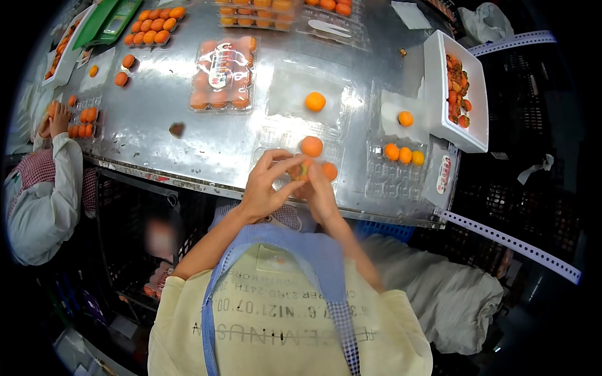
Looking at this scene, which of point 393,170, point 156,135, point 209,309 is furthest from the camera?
point 393,170

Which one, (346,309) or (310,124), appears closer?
(346,309)

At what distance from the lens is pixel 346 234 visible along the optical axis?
1.162ft

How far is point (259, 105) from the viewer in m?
0.46

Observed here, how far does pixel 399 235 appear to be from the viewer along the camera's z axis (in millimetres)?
1354

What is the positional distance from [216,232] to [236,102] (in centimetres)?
29.2

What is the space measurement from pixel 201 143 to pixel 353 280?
0.45m

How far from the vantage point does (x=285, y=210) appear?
0.42 metres

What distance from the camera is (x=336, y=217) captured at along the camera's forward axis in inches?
13.23

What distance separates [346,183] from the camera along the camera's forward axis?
0.52 m

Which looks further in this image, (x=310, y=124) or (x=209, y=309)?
(x=310, y=124)

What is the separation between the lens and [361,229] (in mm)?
1298

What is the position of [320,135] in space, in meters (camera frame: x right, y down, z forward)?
(0.058, -0.133, 0.487)

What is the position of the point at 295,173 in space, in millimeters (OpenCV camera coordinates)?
(-4, -22, 330)

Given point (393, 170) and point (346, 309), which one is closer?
point (346, 309)

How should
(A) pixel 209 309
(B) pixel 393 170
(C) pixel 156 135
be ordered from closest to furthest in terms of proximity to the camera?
(A) pixel 209 309 → (C) pixel 156 135 → (B) pixel 393 170

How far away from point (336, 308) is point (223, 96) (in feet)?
1.52

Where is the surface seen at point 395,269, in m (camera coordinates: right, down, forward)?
(0.510, 0.434, 0.852)

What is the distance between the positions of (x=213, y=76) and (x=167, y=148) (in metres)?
0.22

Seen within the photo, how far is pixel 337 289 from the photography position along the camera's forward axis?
213mm

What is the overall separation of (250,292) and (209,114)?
1.398ft

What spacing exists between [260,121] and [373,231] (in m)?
1.20

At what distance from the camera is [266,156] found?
310 mm
